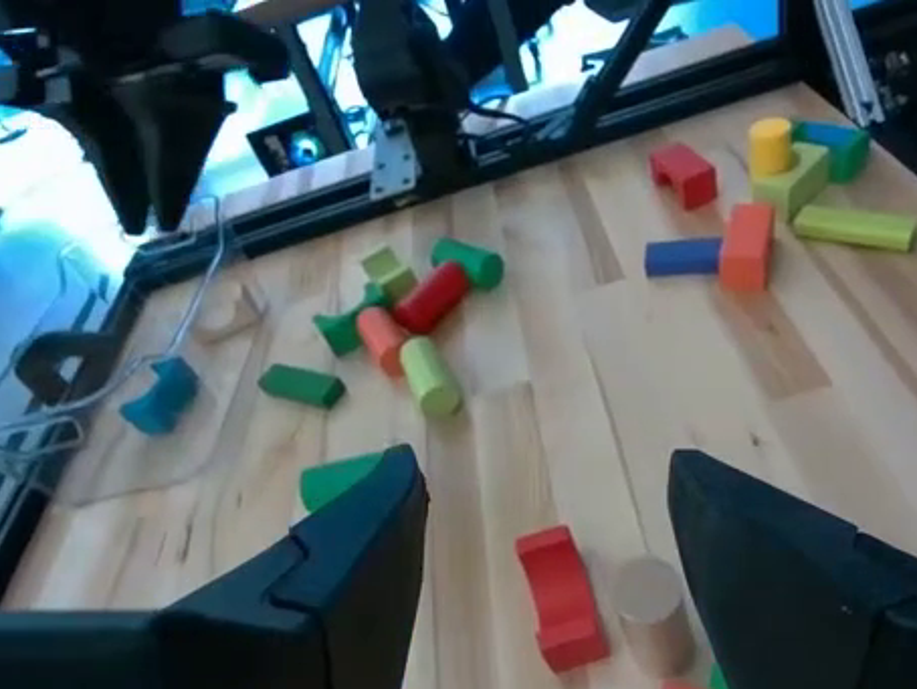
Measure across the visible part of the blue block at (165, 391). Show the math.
True size ≈ 6.4 cm
Opposite edges: (138, 430), (186, 364)
Size in pixels = √((186 - 138)² + (430 - 364)²) = 82 px
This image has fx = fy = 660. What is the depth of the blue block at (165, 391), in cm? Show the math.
Depth = focal length · true size / size in pixels = 660 · 6.4 / 82 = 51.5 cm
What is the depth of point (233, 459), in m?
0.493
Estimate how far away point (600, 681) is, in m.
0.308
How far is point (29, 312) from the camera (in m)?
2.827
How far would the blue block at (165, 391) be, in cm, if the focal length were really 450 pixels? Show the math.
Depth = focal length · true size / size in pixels = 450 · 6.4 / 82 = 35.1 cm
